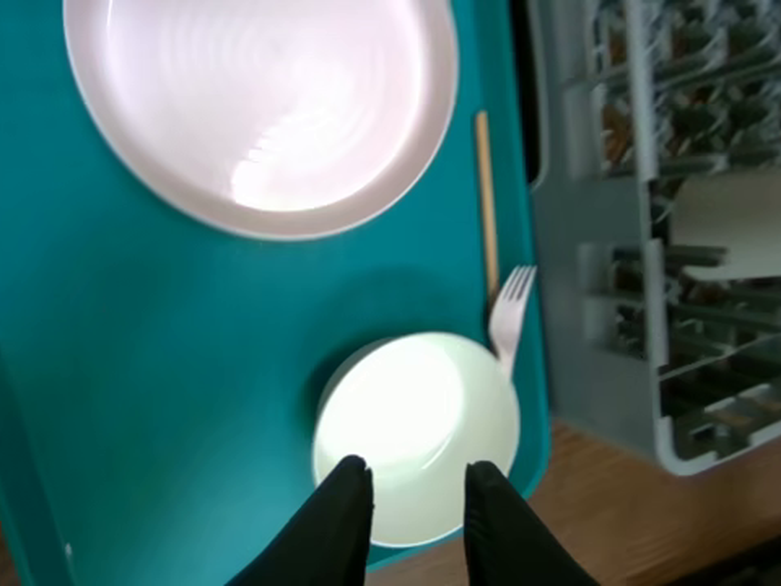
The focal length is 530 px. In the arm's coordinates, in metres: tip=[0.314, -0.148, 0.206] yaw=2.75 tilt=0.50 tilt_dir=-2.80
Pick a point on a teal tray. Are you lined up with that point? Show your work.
Teal tray: pixel (148, 334)
Going straight down, the gripper lands at: (271, 307)
Error right in the picture: about -0.061 m
Error up in the picture: about -0.011 m
Picture right, in the arm's axes = (cos(yaw), sin(yaw)) = (cos(2.75), sin(2.75)) = (-0.924, 0.382)
Picture up, in the arm's axes = (-sin(yaw), cos(yaw)) = (-0.382, -0.924)
Move = error right * picture right + error up * picture up = -0.061 * (-0.924, 0.382) + (-0.011) * (-0.382, -0.924) = (0.061, -0.013) m
New position = tip + move = (0.314, -0.148) + (0.061, -0.013) = (0.375, -0.161) m
Distance to move = sqrt(0.061^2 + (-0.013)^2) = 0.062 m
Lined up (within 0.02 m)? 0.062 >= 0.02, so no
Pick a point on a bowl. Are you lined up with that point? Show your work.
Bowl: pixel (272, 103)
Going straight down, the gripper lands at: (271, 307)
Error right in the picture: about 0.003 m
Error up in the picture: about 0.108 m
Picture right, in the arm's axes = (cos(yaw), sin(yaw)) = (cos(2.75), sin(2.75)) = (-0.924, 0.382)
Picture up, in the arm's axes = (-sin(yaw), cos(yaw)) = (-0.382, -0.924)
Move = error right * picture right + error up * picture up = 0.003 * (-0.924, 0.382) + 0.108 * (-0.382, -0.924) = (-0.044, -0.099) m
New position = tip + move = (0.314, -0.148) + (-0.044, -0.099) = (0.270, -0.247) m
Distance to move = sqrt((-0.044)^2 + (-0.099)^2) = 0.108 m
Lined up (within 0.02 m)? 0.108 >= 0.02, so no
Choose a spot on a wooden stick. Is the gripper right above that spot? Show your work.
Wooden stick: pixel (480, 116)
Going straight down, the gripper lands at: (271, 307)
Error right in the picture: about 0.125 m
Error up in the picture: about 0.111 m
Picture right, in the arm's axes = (cos(yaw), sin(yaw)) = (cos(2.75), sin(2.75)) = (-0.924, 0.382)
Picture up, in the arm's axes = (-sin(yaw), cos(yaw)) = (-0.382, -0.924)
Move = error right * picture right + error up * picture up = 0.125 * (-0.924, 0.382) + 0.111 * (-0.382, -0.924) = (-0.158, -0.055) m
New position = tip + move = (0.314, -0.148) + (-0.158, -0.055) = (0.156, -0.203) m
Distance to move = sqrt((-0.158)^2 + (-0.055)^2) = 0.167 m
Lined up (within 0.02 m)? 0.167 >= 0.02, so no
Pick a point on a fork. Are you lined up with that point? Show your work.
Fork: pixel (510, 303)
Going straight down, the gripper lands at: (271, 307)
Error right in the picture: about 0.142 m
Error up in the picture: about -0.002 m
Picture right, in the arm's axes = (cos(yaw), sin(yaw)) = (cos(2.75), sin(2.75)) = (-0.924, 0.382)
Picture up, in the arm's axes = (-sin(yaw), cos(yaw)) = (-0.382, -0.924)
Move = error right * picture right + error up * picture up = 0.142 * (-0.924, 0.382) + (-0.002) * (-0.382, -0.924) = (-0.130, 0.056) m
New position = tip + move = (0.314, -0.148) + (-0.130, 0.056) = (0.184, -0.092) m
Distance to move = sqrt((-0.130)^2 + 0.056^2) = 0.142 m
Lined up (within 0.02 m)? 0.142 >= 0.02, so no
